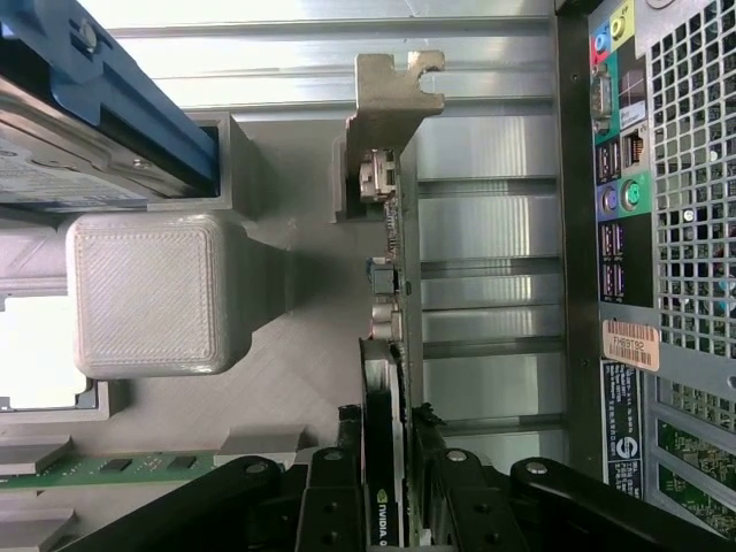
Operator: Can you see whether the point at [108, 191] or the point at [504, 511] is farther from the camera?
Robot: point at [108, 191]
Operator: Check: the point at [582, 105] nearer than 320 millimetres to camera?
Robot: Yes
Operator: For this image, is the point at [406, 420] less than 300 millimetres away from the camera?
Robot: Yes
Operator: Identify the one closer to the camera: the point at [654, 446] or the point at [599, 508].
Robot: point at [599, 508]
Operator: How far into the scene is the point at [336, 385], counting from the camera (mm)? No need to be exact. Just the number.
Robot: 219
